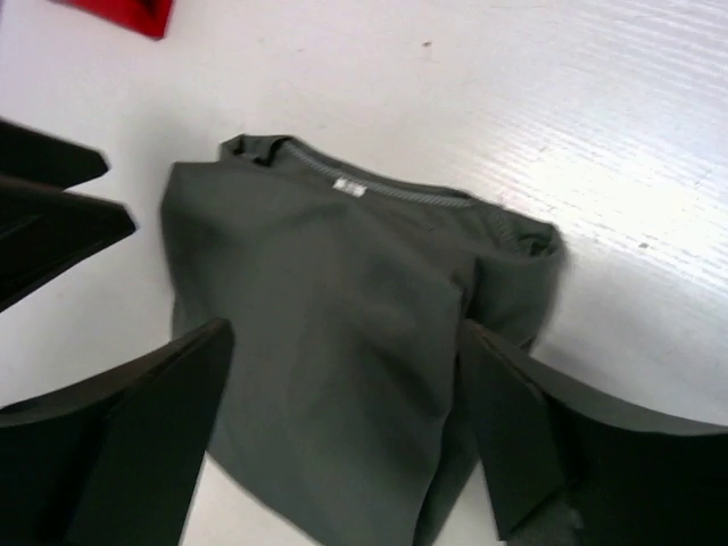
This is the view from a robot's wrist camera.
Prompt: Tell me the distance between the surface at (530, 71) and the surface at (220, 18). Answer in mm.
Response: 229 millimetres

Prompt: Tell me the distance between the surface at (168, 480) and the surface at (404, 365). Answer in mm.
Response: 137 millimetres

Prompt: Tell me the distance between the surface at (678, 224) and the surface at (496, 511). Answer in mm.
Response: 155 millimetres

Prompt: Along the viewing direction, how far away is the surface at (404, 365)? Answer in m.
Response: 0.220 metres

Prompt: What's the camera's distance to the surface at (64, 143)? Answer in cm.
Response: 24.5 centimetres

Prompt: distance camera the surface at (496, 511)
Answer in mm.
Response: 106 millimetres

